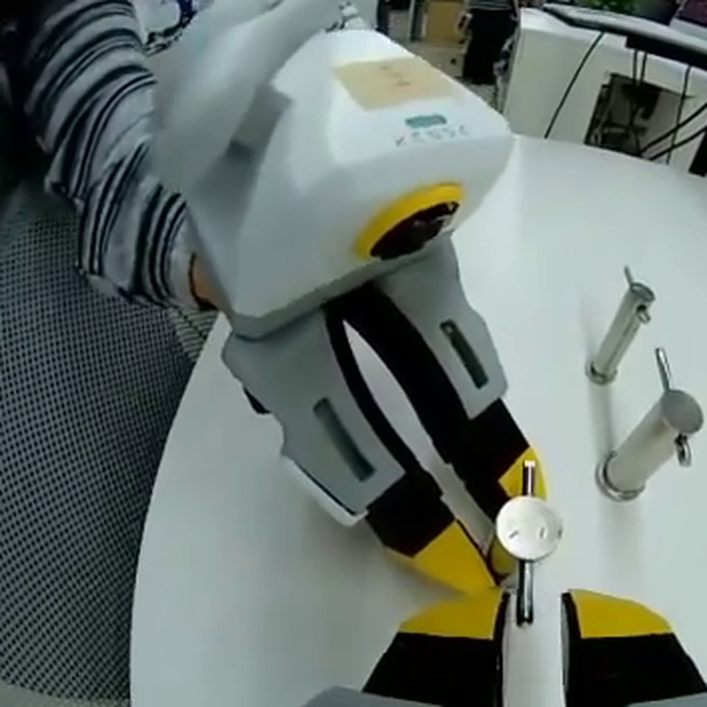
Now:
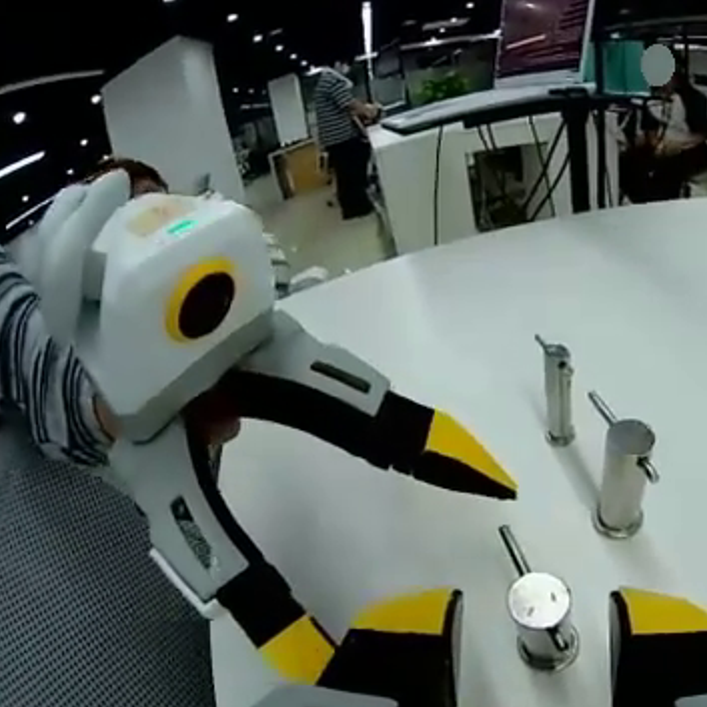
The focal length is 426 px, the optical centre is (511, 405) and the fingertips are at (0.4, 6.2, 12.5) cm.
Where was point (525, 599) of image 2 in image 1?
[513, 520]
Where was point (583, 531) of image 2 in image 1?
[586, 475]
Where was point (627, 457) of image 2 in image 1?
[668, 429]
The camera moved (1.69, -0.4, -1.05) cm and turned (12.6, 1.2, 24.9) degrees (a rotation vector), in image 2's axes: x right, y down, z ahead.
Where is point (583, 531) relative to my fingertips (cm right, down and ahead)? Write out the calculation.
In image 1: (586, 475)
Lens distortion: small
Corrected for the turn = (586, 475) rotated by (-12.6, -1.2, -24.9) degrees = (625, 534)
Shift in x = 625 - 583 = 42 px
Pixels from centre = 625 - 511 = 114 px
Depth = (focal length * move right - pixels from centre * move ahead) / shift = (426 * 1.69 - 114 * (-1.05)) / 42 = (719.94 - (-119.7)) / 42 = 839.64 / 42 = 20.0 cm
Right of the camera ≈ 3.5 cm
Down from the camera ≈ 6.2 cm
Offset = (right, down, depth) - fingertips = (3.5, 6.2, 20.0) - (0.4, 6.2, 12.5) = (3.1, 0.0, 7.5) cm
Would closing now pinch that exact spot? no
